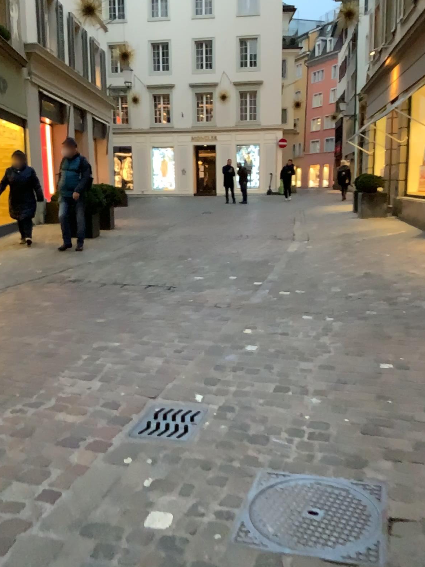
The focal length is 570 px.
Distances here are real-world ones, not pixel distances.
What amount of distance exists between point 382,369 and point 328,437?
3.23ft

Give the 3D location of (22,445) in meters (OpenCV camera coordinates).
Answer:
(-0.85, 0.73, 2.58)

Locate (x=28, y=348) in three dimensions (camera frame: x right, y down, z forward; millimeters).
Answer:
(-1257, 443, 3921)

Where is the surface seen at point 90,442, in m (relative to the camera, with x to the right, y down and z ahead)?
(-0.55, 0.73, 2.62)

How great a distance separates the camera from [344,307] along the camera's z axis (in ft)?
16.0

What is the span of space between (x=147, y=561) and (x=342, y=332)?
2.72 m

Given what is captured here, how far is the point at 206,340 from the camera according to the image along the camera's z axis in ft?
13.3

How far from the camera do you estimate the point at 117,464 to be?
2443mm

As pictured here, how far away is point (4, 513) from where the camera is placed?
6.90ft

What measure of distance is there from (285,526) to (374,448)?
0.70 metres

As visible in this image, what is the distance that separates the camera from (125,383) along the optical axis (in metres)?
3.30

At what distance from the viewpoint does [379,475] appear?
2292 mm

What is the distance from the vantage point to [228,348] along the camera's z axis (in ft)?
12.8

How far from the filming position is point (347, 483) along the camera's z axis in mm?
2247

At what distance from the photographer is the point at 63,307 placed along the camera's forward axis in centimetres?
494

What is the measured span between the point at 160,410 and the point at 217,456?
1.82ft
